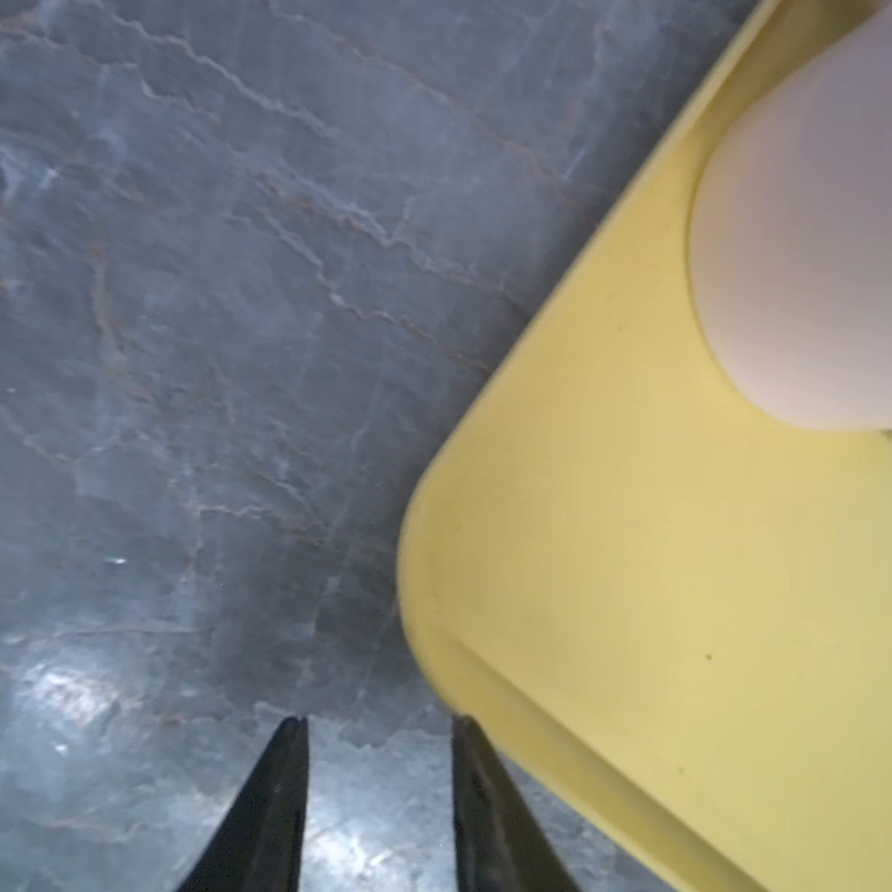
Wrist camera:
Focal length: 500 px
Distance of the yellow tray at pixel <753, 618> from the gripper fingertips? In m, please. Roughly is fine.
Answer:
Around 0.10 m, I'd say.
